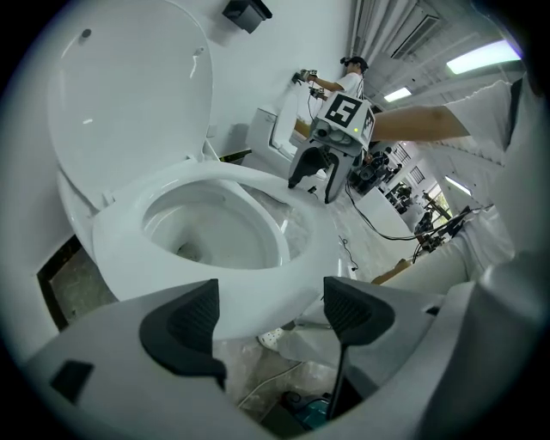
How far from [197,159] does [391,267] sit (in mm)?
2869

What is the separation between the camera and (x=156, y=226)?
271 mm

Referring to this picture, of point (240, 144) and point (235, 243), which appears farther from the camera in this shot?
point (240, 144)

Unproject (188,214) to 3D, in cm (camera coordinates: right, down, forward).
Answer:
(-27.2, -0.8, 37.0)

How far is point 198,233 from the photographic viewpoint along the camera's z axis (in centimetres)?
42.9

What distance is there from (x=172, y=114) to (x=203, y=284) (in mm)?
368

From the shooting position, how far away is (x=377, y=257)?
5.557 feet

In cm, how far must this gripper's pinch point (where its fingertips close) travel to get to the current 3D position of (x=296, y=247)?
94.4

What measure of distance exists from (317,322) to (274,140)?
1.15 m

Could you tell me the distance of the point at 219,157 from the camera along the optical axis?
1.04m

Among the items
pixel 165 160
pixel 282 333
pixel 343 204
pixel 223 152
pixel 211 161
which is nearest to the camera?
pixel 165 160

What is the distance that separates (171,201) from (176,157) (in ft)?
0.39

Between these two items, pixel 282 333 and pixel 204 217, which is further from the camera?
pixel 282 333

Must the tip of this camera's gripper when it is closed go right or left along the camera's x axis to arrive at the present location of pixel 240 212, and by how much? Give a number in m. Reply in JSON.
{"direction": "left", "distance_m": 0.119}

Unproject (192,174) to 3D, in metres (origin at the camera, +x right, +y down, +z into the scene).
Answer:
(-0.210, -0.109, 0.296)

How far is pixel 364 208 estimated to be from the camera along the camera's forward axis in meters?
2.44

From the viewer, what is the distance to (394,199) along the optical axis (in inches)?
152.74

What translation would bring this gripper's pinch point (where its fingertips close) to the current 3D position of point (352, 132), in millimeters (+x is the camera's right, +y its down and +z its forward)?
(116, -186, 54)

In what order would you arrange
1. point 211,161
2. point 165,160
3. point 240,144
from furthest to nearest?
point 240,144 > point 211,161 > point 165,160

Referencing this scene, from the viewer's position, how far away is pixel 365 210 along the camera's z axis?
240.2 cm

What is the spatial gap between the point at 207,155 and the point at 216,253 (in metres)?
0.34

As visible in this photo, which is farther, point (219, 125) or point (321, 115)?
point (219, 125)

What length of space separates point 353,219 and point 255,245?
2.27 m

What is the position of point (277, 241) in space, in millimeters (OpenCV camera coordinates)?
(8, 69, 353)

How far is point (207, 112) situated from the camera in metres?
0.28

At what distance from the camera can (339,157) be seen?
0.659 ft

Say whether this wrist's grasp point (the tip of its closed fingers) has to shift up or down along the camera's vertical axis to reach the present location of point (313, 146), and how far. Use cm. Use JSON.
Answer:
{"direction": "up", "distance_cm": 19.5}
